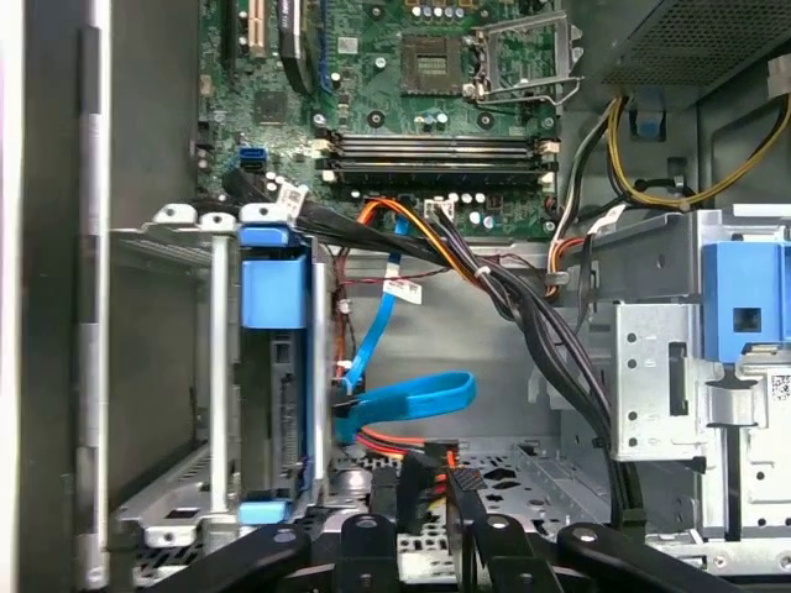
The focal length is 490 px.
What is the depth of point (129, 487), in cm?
22.6
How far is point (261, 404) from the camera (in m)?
0.19
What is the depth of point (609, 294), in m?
0.27
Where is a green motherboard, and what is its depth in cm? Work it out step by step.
Pixel: (393, 64)
Edge pixels: (200, 111), (556, 120)
Span in pixels = √((556 − 200)² + (120 − 111)²) = 356 px
True span ≈ 24.2 cm
Distance from the camera = focal length × true span / span in pixels = 490 × 24.2 / 356 = 33.3 cm
